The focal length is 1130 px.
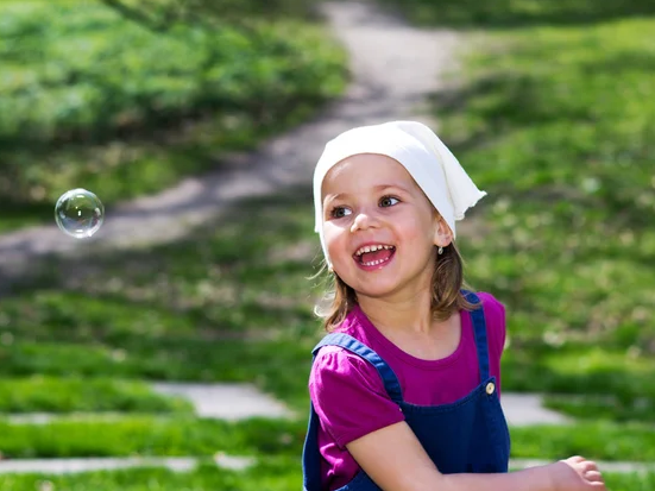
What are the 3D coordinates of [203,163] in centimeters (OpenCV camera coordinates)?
(-162, -107, 1485)

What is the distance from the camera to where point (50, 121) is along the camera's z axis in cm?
1489

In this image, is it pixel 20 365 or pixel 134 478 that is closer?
pixel 134 478

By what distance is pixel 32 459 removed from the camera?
5393mm

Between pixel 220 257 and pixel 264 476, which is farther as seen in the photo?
pixel 220 257

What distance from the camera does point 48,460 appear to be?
5370 mm

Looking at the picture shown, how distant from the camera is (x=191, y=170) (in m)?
14.6

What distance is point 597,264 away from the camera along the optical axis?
10.1 m

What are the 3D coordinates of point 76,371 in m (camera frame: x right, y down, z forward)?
(-1.65, 0.83, 7.43)

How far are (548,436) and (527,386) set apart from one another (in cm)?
158

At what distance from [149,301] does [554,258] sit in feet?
12.1

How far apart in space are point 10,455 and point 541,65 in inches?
548

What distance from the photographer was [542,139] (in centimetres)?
1377

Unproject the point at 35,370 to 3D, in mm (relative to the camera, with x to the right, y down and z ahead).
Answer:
(-1917, 818, 7426)

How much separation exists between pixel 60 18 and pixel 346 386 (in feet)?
66.9

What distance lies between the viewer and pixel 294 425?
5.84 metres

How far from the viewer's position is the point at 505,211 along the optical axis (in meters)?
11.5

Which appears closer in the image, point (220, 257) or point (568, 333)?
point (568, 333)

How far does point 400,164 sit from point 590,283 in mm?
7450

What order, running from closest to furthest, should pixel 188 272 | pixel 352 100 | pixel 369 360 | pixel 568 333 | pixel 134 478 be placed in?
1. pixel 369 360
2. pixel 134 478
3. pixel 568 333
4. pixel 188 272
5. pixel 352 100

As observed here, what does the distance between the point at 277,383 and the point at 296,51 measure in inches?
517

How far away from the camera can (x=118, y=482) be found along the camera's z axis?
16.0ft

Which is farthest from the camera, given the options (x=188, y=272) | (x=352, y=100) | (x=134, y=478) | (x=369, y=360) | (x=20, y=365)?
(x=352, y=100)
